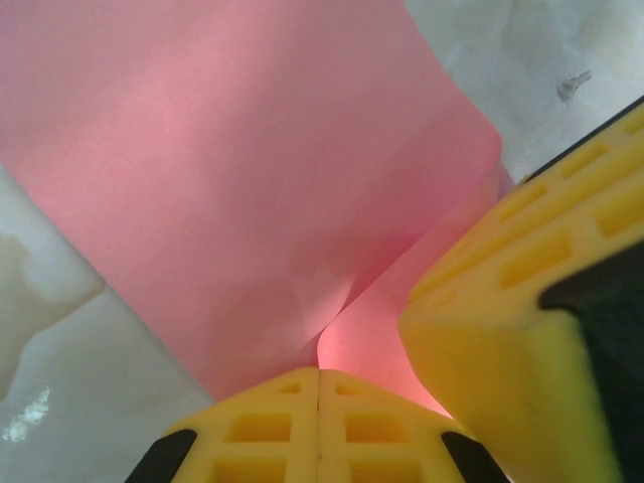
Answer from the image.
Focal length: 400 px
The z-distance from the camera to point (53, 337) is 8 centimeters.
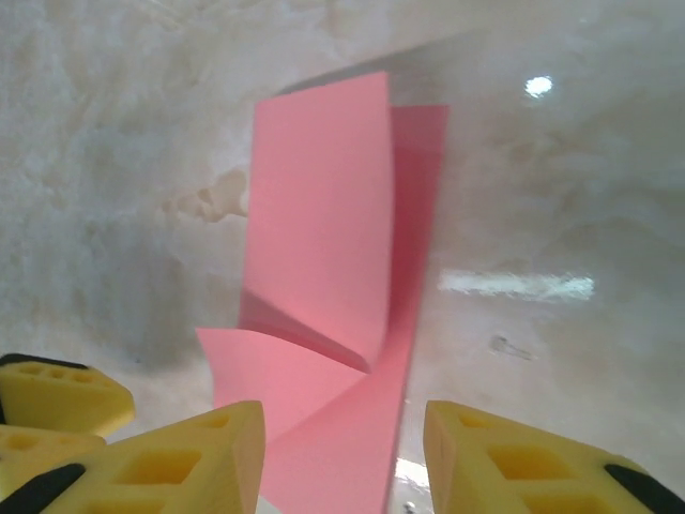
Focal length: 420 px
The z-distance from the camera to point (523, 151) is 15 centimeters.
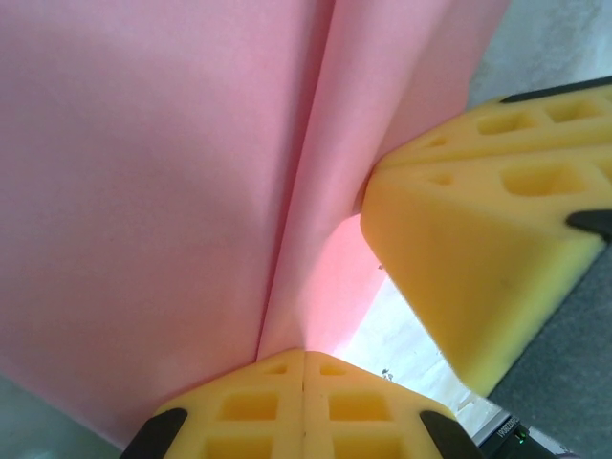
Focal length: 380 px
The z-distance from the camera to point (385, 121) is 7 centimeters.
